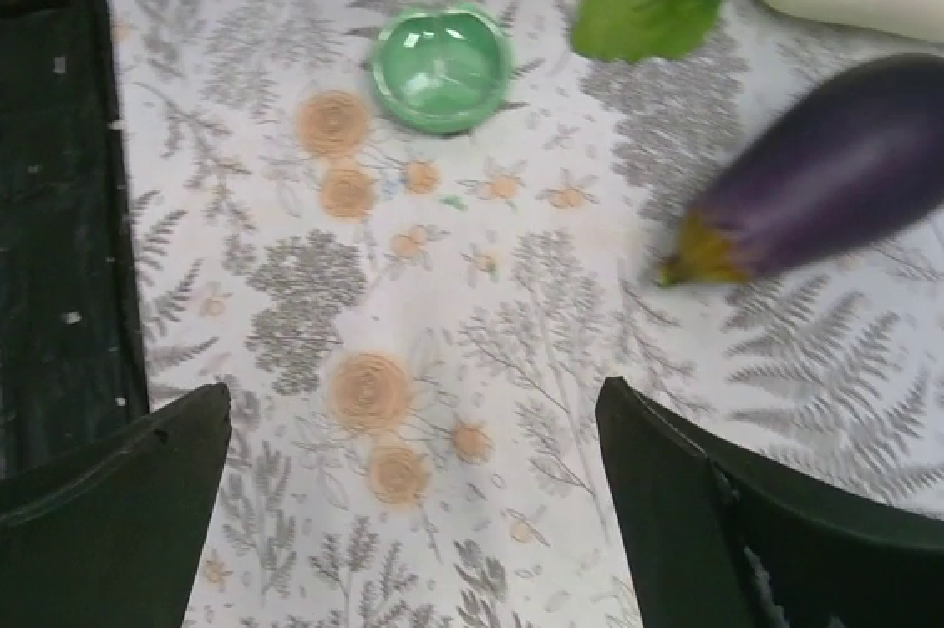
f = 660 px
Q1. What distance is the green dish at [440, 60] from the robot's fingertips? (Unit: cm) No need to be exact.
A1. 26 cm in a straight line.

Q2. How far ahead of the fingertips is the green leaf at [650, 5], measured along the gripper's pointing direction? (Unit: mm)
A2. Looks like 272 mm.

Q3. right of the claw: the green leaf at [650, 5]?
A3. Yes.

